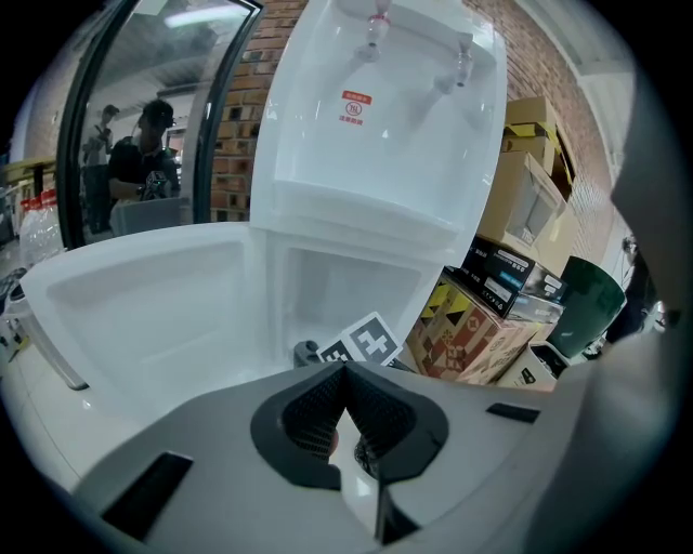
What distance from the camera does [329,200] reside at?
151 millimetres

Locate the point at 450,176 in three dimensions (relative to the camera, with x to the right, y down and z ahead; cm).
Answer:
(14.8, -13.8, 19.0)

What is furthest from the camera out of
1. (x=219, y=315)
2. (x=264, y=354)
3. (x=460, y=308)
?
(x=460, y=308)

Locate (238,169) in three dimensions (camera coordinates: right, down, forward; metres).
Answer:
(-0.370, -0.357, 0.442)

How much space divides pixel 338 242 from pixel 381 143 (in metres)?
0.142

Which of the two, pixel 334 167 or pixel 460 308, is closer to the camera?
pixel 334 167

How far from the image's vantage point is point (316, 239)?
0.207 metres

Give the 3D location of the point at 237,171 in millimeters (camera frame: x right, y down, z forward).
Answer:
(-375, -351, 444)

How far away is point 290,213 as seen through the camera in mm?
169

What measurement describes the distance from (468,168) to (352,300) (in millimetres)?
293

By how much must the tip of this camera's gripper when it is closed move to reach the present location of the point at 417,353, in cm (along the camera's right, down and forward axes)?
(22.6, 21.4, 37.9)

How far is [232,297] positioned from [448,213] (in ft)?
1.097

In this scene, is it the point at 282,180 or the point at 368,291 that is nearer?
the point at 282,180

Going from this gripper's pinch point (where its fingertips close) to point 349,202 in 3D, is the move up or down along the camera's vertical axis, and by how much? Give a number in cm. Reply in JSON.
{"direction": "up", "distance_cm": 12.2}

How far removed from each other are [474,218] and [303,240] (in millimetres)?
231

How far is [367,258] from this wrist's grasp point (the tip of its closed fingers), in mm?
149

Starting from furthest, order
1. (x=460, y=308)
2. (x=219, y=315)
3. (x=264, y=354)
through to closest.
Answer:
(x=460, y=308)
(x=264, y=354)
(x=219, y=315)

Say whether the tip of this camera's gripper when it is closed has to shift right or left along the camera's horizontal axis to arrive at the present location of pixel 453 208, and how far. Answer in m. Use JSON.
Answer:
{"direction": "right", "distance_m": 0.140}

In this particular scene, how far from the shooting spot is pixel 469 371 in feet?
1.045

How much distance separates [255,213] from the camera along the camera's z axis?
0.170m

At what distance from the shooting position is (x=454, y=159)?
0.179 meters

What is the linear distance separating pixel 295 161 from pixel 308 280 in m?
0.187

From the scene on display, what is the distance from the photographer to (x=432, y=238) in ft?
0.594

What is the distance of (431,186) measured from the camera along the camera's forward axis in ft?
0.661

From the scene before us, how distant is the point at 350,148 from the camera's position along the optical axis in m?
0.173

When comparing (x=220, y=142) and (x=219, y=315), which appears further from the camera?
(x=220, y=142)

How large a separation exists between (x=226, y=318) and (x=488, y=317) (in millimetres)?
510
